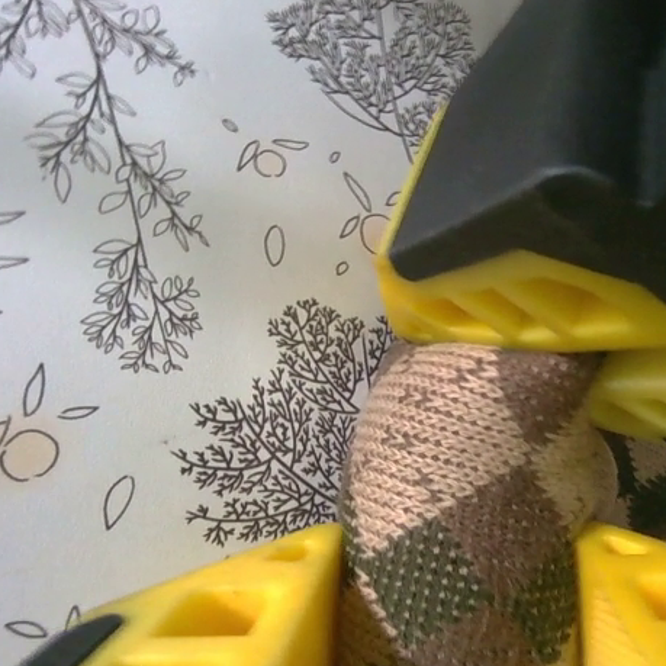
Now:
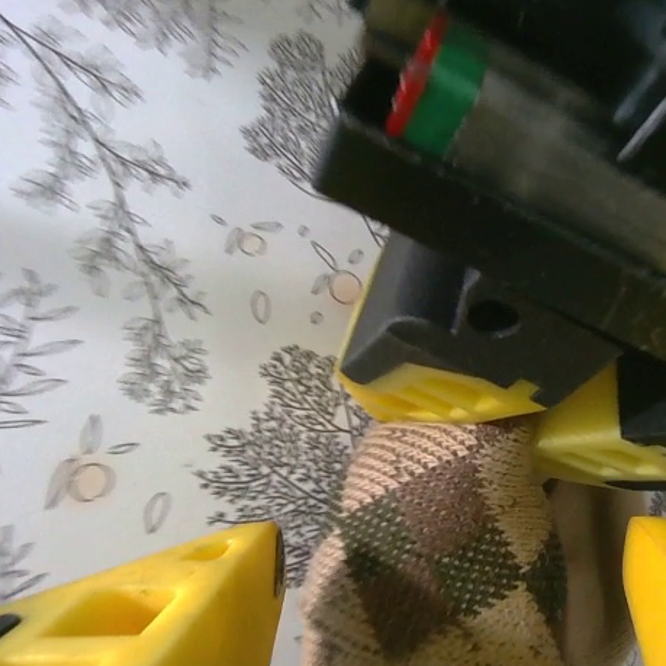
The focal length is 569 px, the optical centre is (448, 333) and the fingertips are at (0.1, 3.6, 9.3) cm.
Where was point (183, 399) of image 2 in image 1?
[165, 354]
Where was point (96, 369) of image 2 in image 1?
[50, 301]
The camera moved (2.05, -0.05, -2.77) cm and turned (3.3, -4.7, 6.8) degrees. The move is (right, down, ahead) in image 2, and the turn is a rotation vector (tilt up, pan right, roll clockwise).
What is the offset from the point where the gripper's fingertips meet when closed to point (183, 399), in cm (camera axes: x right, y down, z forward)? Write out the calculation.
In image 1: (165, 354)
Lens distortion: small
With the camera's turn undone = (165, 354) rotated by (-3.3, 4.7, -6.8) degrees = (226, 415)
Shift in x = 226 - 183 = 43 px
Pixels from centre = 226 - 448 = -222 px
Depth = (focal length * move right - pixels from centre * move ahead) / shift = (569 * 2.05 - (-222) * (-2.77)) / 43 = (1166.45 - 614.94) / 43 = 551.51 / 43 = 12.8 cm
Right of the camera = (x - centre x) * depth / focal length = (183 - 448) * 12.8 / 569 = -6.0 cm
Down from the camera = (y - centre y) * depth / focal length = (399 - 333) * 12.8 / 569 = 1.5 cm
Offset = (right, down, depth) - fingertips = (-6.0, 1.5, 12.8) - (0.1, 3.6, 9.3) = (-6.1, -2.1, 3.5) cm
Between the fingers? no
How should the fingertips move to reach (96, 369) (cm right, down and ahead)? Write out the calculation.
In image 1: (50, 301)
Lens distortion: small
With the camera's turn undone = (50, 301) rotated by (-3.3, 4.7, -6.8) degrees = (117, 377)
Shift in x = 117 - 96 = 21 px
Pixels from centre = 117 - 448 = -331 px
Depth = (focal length * move right - pixels from centre * move ahead) / shift = (569 * 2.05 - (-331) * (-2.77)) / 21 = (1166.45 - 916.87) / 21 = 249.58 / 21 = 11.9 cm
Right of the camera = (x - centre x) * depth / focal length = (96 - 448) * 11.9 / 569 = -7.4 cm
Down from the camera = (y - centre y) * depth / focal length = (369 - 333) * 11.9 / 569 = 0.8 cm
Offset = (right, down, depth) - fingertips = (-7.4, 0.8, 11.9) - (0.1, 3.6, 9.3) = (-7.5, -2.8, 2.6) cm
Between the fingers? no
